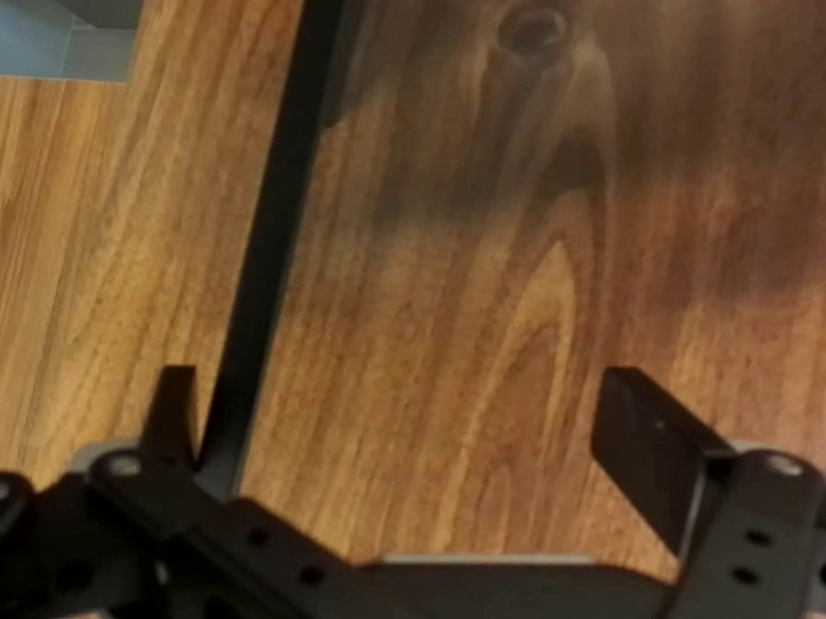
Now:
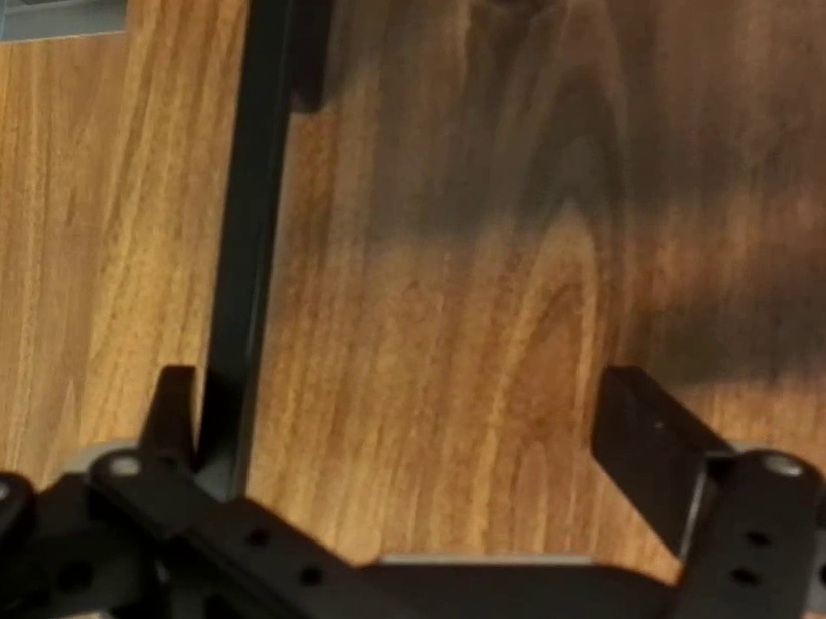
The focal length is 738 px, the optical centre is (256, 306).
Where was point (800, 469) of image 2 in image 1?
on the gripper
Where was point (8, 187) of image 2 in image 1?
[89, 199]
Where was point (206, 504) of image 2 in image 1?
on the gripper
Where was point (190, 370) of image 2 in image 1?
on the gripper
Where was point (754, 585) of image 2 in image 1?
on the gripper
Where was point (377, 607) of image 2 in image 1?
on the gripper
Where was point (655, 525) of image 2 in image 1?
on the gripper
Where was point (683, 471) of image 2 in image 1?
on the gripper
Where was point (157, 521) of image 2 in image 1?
on the gripper
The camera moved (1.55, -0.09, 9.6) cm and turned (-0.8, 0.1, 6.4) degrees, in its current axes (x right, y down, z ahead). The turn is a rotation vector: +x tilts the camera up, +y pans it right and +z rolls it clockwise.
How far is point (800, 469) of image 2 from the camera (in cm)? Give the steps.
Match in image 1: it moves with the camera, so can't triangulate
Estimated depth ≈ 11.4 cm
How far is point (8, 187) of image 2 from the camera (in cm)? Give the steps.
Match in image 1: (89, 199)
Lens distortion: small
Without the rotation = (89, 199) rotated by (0.8, -0.1, -6.4) degrees = (76, 208)
Parallax in x = 76 − 8 = 68 px
Pixels from centre = 76 − 256 = -180 px
Depth = (focal length × move right − pixels from centre × move ahead) / parallax = (738 × 1.55 − (-180) × 9.6) / 68 = (1143.9 − (-1728)) / 68 = 2871.9 / 68 = 42.2 cm
